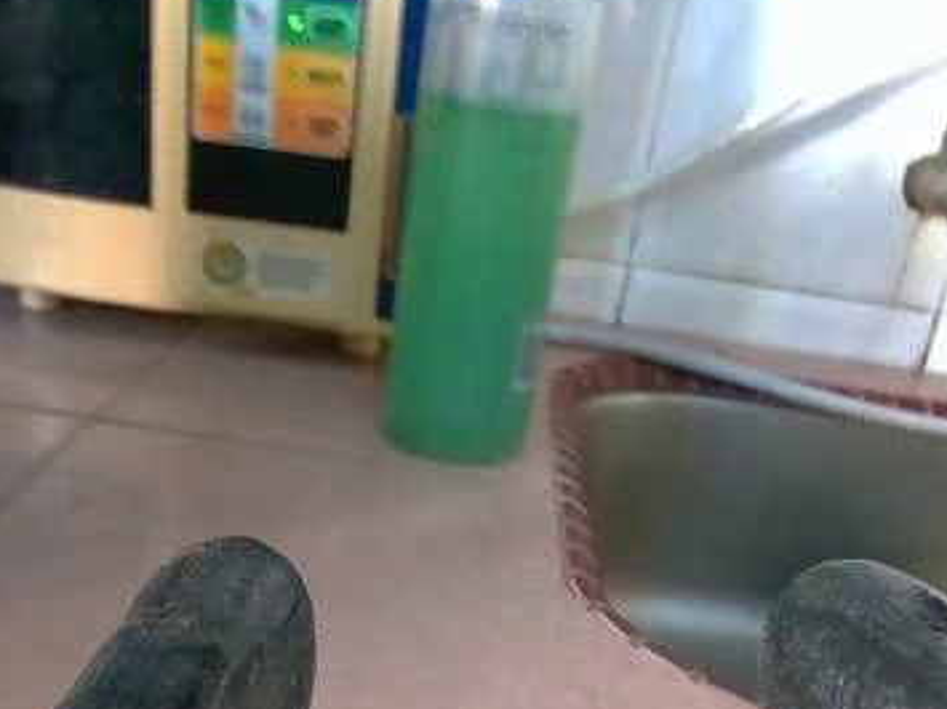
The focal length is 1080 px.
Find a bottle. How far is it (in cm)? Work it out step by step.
Position in the image: (508, 46)
Opposite edges: (413, 158), (569, 177)
Span in the image = √((569 - 413)² + (177 - 158)²) = 157 px
Physical span ≈ 5.6 cm
Distance = focal length × physical span / span in the image = 1080 × 5.6 / 157 = 38.5 cm
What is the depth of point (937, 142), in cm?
60.5
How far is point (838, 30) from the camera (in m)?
0.585
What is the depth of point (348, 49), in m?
0.430
